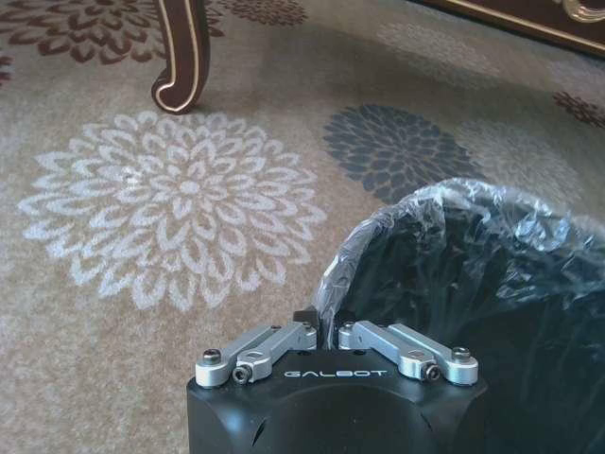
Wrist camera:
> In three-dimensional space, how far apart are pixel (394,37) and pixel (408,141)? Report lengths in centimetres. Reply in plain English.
Looks like 62.2 centimetres.
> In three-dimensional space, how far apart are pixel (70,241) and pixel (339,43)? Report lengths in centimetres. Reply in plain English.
Looks like 96.4 centimetres.
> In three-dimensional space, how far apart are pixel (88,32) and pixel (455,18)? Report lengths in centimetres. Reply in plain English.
Looks like 146.0 centimetres.
